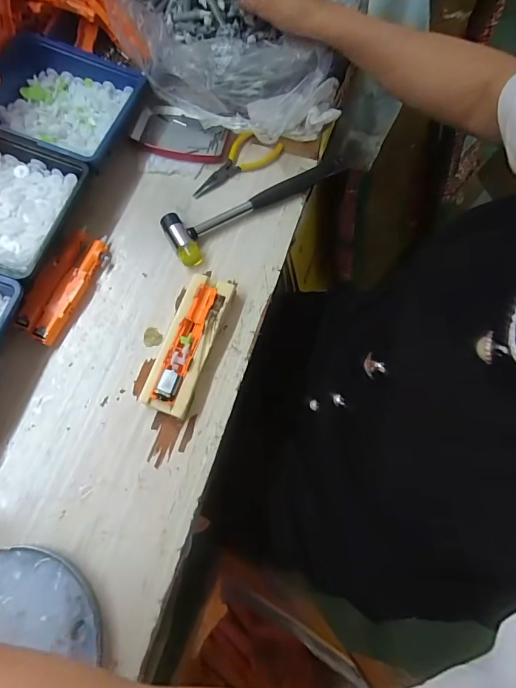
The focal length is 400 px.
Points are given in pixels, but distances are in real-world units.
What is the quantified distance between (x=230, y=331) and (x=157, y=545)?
19.8 centimetres

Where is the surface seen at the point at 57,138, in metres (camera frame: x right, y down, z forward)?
(-0.245, -0.253, 0.438)

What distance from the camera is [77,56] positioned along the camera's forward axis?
423 mm

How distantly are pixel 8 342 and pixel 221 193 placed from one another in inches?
11.22

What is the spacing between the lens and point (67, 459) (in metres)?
0.377

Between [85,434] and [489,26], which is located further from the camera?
[489,26]

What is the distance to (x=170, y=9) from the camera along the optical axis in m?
0.446

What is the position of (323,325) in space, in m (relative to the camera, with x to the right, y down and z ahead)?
(0.078, -0.030, 0.509)

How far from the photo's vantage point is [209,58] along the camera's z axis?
0.395 metres

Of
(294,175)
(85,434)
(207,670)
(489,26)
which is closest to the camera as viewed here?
(85,434)

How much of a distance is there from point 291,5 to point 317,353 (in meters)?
0.391

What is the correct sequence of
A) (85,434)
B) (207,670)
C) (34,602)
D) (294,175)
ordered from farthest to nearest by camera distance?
(207,670) > (294,175) > (85,434) > (34,602)

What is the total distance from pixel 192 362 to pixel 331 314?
0.669 ft

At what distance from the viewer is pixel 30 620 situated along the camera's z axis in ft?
1.060

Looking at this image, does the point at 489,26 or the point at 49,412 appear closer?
the point at 49,412

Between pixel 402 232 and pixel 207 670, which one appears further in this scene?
pixel 402 232

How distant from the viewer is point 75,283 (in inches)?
15.73

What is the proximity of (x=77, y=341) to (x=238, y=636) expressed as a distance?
718mm

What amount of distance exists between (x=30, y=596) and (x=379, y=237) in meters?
1.063

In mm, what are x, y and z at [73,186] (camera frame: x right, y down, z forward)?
(-201, -174, 399)

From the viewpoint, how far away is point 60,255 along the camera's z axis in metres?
0.405

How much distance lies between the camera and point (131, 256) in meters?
0.434

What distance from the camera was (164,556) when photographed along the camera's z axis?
14.41 inches
